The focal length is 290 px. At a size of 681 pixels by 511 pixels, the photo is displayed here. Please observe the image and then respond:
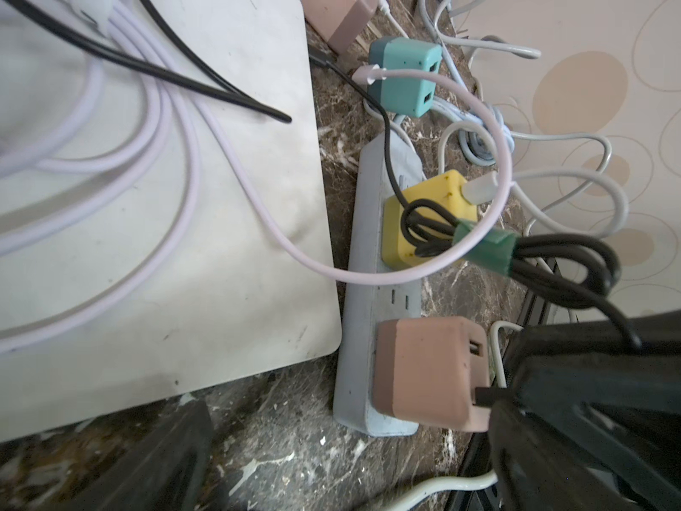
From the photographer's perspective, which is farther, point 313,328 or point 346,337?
point 346,337

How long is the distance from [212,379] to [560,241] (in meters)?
0.131

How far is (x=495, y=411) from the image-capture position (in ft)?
0.295

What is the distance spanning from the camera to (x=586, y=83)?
0.392m

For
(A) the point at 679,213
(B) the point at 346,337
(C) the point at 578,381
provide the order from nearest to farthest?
1. (C) the point at 578,381
2. (B) the point at 346,337
3. (A) the point at 679,213

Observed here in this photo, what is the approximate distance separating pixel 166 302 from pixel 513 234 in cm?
12.7

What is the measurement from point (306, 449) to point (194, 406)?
0.075m

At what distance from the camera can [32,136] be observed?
9.3 centimetres

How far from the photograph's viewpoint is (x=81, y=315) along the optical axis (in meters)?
0.089

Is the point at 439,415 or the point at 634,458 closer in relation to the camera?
the point at 634,458

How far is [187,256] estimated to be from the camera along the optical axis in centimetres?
11.3

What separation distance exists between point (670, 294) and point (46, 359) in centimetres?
67.7

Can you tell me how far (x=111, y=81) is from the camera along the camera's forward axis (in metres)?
0.109

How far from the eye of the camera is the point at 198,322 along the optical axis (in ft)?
0.365

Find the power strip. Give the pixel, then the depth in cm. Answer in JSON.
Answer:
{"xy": [361, 309], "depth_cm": 16.0}

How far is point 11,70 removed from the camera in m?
0.093

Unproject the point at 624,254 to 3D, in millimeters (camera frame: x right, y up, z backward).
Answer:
(443, 2, -438)

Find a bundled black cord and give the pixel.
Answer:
[561, 260]

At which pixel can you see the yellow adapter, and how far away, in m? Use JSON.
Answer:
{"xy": [433, 188], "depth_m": 0.147}

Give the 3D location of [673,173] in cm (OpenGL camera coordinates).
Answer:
(44.7, 10.3, -37.5)
